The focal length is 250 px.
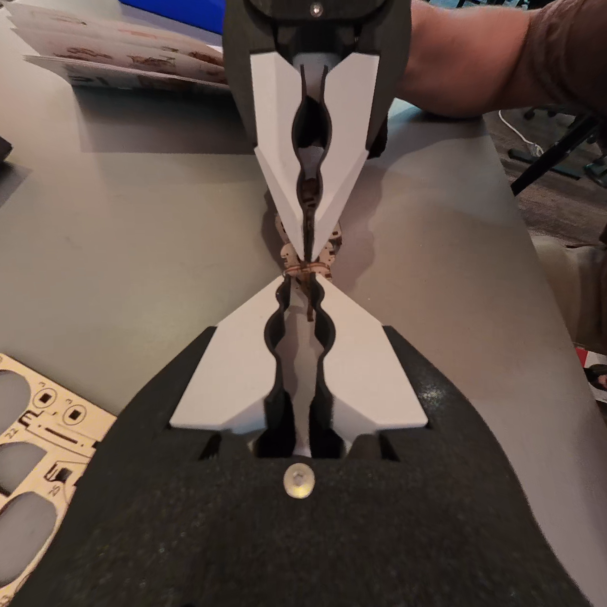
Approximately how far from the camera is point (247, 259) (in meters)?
0.191

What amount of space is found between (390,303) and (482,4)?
16.004 ft

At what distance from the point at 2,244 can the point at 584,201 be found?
266.1cm

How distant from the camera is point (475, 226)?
27.0cm

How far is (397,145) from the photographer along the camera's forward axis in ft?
0.994

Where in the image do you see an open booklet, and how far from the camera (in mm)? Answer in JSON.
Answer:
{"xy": [131, 65], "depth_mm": 189}

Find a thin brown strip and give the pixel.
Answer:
[309, 305]

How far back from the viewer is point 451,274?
23.2cm

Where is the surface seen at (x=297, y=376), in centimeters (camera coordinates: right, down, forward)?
(-0.4, 4.7, 16.2)

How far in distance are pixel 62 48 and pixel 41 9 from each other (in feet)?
0.058

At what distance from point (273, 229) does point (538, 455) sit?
251mm

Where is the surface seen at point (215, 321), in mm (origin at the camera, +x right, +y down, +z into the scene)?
(-57, 12, 166)

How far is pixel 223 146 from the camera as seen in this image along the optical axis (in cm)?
23.7

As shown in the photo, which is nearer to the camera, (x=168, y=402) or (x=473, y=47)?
(x=168, y=402)

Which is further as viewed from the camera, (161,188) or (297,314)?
(161,188)

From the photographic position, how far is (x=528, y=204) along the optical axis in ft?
5.018

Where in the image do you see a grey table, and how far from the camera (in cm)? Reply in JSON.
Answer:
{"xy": [131, 229], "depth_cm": 18.0}

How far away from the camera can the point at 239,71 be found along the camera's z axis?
0.417ft

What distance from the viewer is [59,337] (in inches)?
5.59

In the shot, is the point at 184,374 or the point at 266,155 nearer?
the point at 184,374
